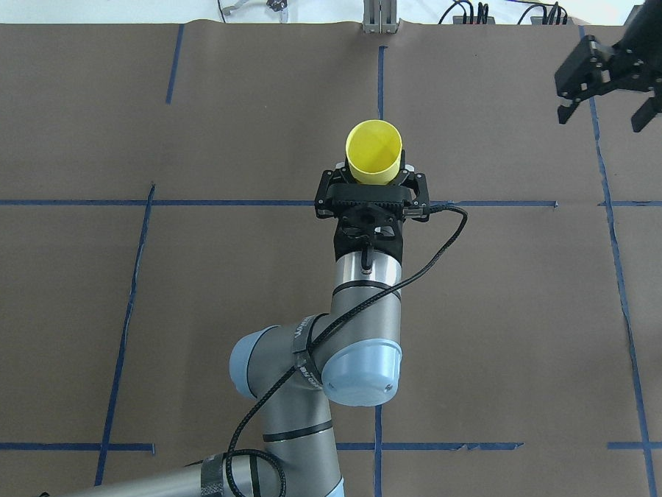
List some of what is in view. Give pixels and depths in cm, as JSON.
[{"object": "aluminium frame post", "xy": [379, 16], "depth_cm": 99.2}]
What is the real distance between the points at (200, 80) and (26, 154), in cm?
33.6
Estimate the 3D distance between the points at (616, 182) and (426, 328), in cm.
43.3
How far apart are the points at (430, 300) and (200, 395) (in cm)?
38.4
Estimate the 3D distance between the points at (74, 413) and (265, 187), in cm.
45.7
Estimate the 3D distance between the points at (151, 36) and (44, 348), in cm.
63.0
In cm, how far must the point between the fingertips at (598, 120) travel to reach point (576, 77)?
9.8
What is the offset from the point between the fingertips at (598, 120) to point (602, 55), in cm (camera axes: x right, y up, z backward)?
-3.5, 3.6, 9.6
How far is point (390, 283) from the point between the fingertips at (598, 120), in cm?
30.7
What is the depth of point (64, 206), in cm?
89.1
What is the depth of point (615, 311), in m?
0.83
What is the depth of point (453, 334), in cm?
81.8
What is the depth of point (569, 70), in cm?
51.6
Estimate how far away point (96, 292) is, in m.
0.83
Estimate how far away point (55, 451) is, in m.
0.74
